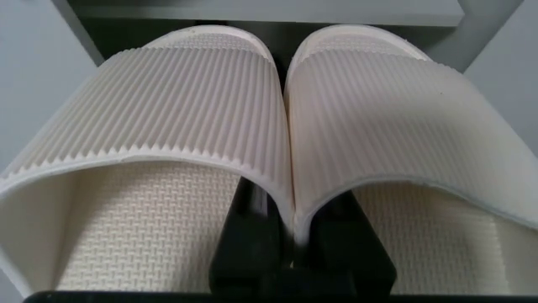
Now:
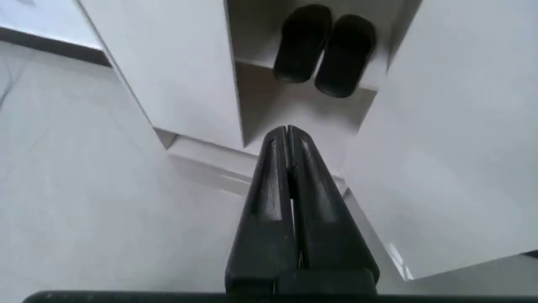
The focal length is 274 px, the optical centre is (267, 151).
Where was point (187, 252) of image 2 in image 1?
out of view
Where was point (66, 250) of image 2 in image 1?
out of view
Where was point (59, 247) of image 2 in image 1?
out of view
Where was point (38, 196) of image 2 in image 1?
out of view
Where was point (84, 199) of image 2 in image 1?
out of view
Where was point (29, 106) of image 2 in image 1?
out of view
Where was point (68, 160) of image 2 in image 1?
out of view
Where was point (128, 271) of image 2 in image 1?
out of view
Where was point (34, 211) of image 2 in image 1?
out of view
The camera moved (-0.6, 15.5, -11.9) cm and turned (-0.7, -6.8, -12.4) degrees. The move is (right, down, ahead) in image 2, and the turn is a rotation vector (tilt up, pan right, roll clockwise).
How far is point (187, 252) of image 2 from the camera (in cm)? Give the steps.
In image 1: out of view, so can't triangulate
Depth ≈ 79.5 cm
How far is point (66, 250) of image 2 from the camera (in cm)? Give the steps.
In image 1: out of view, so can't triangulate
Depth ≈ 79.2 cm
